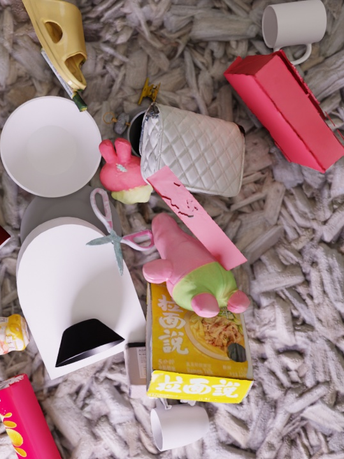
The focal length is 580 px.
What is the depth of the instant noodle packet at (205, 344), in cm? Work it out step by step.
Opposite edges: (164, 283), (164, 398)
Physical span across the view ≈ 19.5 cm
Span in the image = 398 − 283 = 115 px
Depth = focal length × physical span / span in the image = 580 × 19.5 / 115 = 98.3 cm
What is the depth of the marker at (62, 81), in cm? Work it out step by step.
Opposite edges: (41, 48), (84, 111)
Physical span across the view ≈ 13.2 cm
Span in the image = √((84 − 41)² + (111 − 48)²) = 76 px
Depth = focal length × physical span / span in the image = 580 × 13.2 / 76 = 100.7 cm
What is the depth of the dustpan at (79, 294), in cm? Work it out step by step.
Opposite edges: (47, 221), (102, 359)
Physical span across the view ≈ 25.9 cm
Span in the image = √((102 − 47)² + (359 − 221)²) = 149 px
Depth = focal length × physical span / span in the image = 580 × 25.9 / 149 = 100.8 cm
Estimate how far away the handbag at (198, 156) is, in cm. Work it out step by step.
Opposite edges: (140, 139), (244, 165)
Physical span across the view ≈ 18.3 cm
Span in the image = √((244 − 140)² + (165 − 139)²) = 107 px
Depth = focal length × physical span / span in the image = 580 × 18.3 / 107 = 99.2 cm
